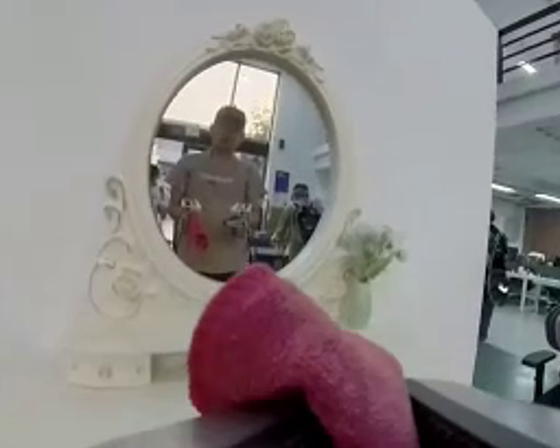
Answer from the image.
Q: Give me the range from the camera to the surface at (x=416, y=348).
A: 1032 mm
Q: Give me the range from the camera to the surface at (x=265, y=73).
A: 906 mm
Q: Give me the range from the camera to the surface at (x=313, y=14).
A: 908 mm
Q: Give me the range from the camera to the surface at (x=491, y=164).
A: 1160 mm
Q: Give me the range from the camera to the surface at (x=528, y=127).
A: 2957 mm
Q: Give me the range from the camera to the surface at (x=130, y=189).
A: 815 mm
